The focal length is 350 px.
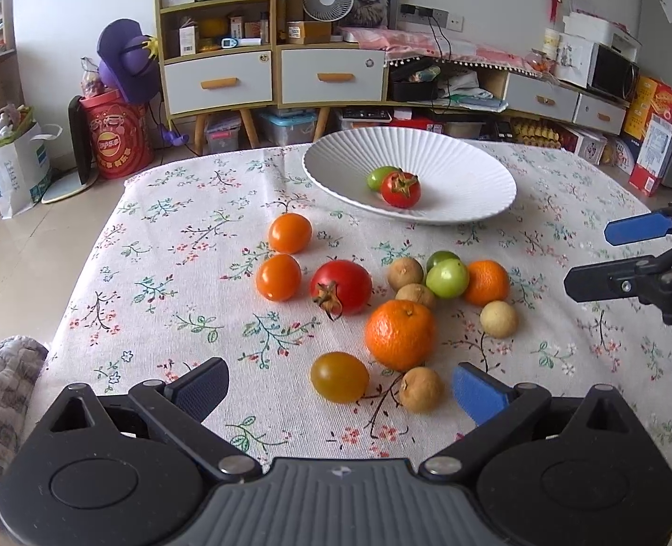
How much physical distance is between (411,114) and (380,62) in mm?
270

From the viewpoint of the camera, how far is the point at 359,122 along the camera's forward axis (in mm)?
1234

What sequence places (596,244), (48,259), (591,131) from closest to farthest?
(596,244)
(48,259)
(591,131)

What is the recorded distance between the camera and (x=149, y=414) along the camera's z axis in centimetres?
7.4

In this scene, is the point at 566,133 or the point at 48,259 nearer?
the point at 48,259

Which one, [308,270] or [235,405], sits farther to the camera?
[308,270]

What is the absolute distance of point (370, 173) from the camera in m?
0.342

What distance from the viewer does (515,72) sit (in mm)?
1149

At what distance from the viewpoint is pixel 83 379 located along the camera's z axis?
183 mm

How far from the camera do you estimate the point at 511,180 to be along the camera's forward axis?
1.014 ft

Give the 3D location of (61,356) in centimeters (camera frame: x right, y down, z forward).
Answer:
(-20.3, 6.0, 19.4)

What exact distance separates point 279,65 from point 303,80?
100mm

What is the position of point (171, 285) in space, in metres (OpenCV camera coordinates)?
(-0.129, 0.009, 0.254)

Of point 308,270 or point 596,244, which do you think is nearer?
point 308,270

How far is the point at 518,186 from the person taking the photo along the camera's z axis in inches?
16.12

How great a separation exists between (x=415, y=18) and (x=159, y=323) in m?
1.547

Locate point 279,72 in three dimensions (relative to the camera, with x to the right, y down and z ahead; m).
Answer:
(-0.190, -0.673, 1.028)

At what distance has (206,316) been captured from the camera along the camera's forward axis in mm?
233

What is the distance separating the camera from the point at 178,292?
24.9 cm

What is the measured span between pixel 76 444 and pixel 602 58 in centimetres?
199.8

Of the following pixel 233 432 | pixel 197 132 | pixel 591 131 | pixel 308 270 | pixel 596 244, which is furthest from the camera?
pixel 591 131

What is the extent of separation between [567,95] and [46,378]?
6.288 ft

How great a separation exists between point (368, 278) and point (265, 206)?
15.1 cm
